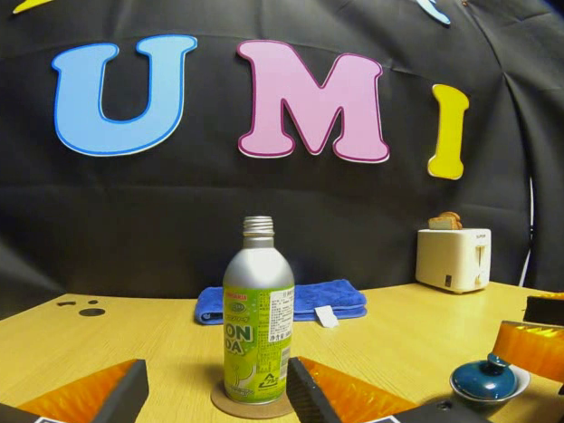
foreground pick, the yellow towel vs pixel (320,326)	yellow towel not found
round brown coaster (x, y)	(253,410)
measured distance pixel (301,392) to pixel (297,181)	47.2 cm
folded blue towel (x, y)	(329,299)
